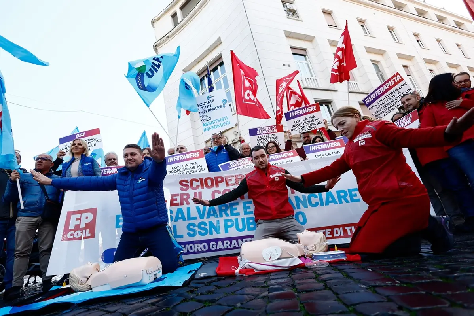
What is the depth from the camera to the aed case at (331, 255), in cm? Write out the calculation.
Opposite edges: (311, 257), (346, 254)
True size across the line of sight ≈ 37.0 cm
Apparent size = √((346 − 311)² + (257 − 254)²) = 35 px
Focal length ≈ 250 px
Depth = focal length × true size / apparent size = 250 × 37.0 / 35 = 264.3 cm
